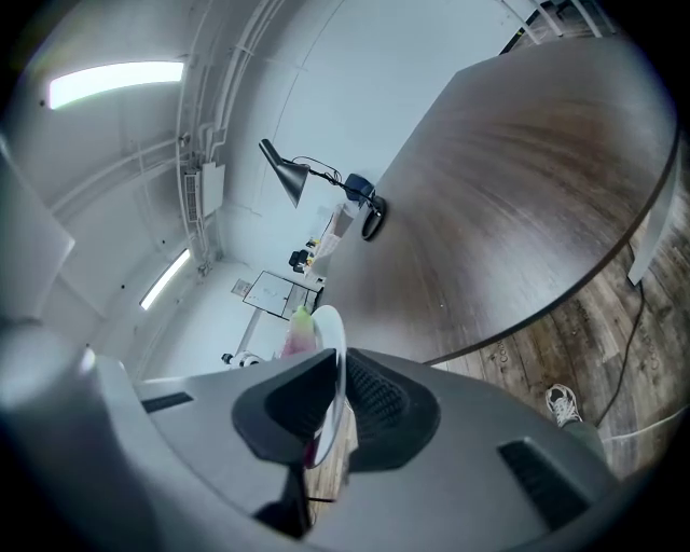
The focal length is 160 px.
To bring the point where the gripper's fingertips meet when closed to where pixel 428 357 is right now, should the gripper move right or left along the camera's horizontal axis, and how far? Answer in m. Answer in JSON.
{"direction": "right", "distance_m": 0.121}

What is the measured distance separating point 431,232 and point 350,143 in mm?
2471

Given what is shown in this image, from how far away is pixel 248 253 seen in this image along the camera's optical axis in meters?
3.969

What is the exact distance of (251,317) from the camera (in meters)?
3.625

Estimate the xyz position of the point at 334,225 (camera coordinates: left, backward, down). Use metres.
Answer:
(0.122, -2.145, -0.638)

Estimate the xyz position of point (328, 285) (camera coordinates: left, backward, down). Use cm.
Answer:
(8.3, -86.3, 6.3)

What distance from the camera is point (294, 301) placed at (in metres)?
4.241

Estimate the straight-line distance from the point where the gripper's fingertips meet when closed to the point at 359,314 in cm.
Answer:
33.0

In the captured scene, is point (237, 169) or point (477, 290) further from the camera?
point (237, 169)

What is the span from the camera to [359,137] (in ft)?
6.262

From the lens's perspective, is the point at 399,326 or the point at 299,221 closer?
the point at 399,326

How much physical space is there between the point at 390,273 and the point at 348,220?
2.463m

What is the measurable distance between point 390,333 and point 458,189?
0.296 meters

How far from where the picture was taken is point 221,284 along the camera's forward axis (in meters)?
3.685

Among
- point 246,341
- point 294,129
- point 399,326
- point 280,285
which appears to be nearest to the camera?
point 399,326

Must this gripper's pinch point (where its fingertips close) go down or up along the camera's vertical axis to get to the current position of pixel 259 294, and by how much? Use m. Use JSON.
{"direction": "down", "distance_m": 0.459}

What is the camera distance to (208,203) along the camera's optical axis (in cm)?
233.3

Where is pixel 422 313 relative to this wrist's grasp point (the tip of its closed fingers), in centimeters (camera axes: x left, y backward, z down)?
(-13.0, -13.2, 1.0)

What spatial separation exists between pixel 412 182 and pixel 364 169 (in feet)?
7.378

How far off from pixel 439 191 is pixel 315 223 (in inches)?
93.76

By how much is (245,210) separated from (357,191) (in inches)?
133.74

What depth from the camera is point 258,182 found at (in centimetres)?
258.9

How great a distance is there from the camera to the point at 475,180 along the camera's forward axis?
207mm

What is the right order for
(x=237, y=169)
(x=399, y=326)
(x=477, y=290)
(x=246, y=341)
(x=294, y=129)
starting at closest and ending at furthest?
(x=477, y=290) < (x=399, y=326) < (x=294, y=129) < (x=237, y=169) < (x=246, y=341)

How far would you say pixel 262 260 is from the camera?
13.369 feet

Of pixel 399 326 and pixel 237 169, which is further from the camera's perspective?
pixel 237 169

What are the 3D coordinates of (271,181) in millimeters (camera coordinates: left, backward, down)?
(1297, -2558, -1637)
